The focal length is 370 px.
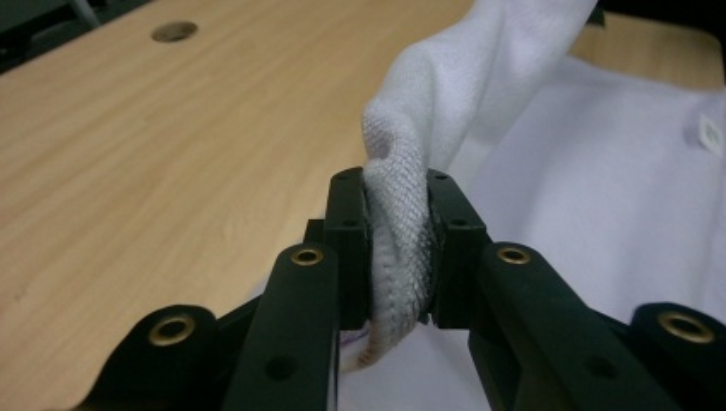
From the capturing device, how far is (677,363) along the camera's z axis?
55mm

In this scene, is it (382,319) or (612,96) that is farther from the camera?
(612,96)

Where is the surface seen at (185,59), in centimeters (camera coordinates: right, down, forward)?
(-17.8, -14.7, 37.0)

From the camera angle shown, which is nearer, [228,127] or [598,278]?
[598,278]

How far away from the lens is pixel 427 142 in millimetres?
123

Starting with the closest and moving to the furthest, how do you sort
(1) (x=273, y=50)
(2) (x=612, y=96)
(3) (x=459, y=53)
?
1. (3) (x=459, y=53)
2. (2) (x=612, y=96)
3. (1) (x=273, y=50)

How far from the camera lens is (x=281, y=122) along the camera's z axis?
1.003 ft

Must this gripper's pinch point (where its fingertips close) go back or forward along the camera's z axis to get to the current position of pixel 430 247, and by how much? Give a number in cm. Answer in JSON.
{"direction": "back", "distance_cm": 2.0}

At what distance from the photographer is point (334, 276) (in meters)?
0.070

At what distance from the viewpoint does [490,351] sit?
7.5cm

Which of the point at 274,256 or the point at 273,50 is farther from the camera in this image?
the point at 273,50

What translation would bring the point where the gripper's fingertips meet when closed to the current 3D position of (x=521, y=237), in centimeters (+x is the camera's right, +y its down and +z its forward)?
(8.7, 1.7, 11.5)

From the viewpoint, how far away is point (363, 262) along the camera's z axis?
0.084 meters

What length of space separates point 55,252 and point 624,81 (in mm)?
443

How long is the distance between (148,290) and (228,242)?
5.1 cm

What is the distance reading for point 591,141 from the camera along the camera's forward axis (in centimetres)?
27.1

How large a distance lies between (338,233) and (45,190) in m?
0.283

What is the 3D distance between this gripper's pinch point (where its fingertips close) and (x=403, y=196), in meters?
0.016

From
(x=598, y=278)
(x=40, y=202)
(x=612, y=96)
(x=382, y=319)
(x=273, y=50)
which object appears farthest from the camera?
(x=273, y=50)

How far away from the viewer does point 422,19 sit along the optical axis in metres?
0.419

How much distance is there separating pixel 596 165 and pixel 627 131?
0.159 ft

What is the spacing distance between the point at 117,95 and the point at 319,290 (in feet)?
1.180

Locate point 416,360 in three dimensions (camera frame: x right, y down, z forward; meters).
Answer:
(0.026, 0.076, 0.183)

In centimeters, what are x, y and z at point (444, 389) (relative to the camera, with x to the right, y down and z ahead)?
(3.9, 8.8, 17.6)

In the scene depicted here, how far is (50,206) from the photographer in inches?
9.90

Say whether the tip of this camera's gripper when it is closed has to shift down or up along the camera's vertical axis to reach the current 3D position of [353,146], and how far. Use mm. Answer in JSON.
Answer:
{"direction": "up", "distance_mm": 47}

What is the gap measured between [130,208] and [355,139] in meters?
0.165
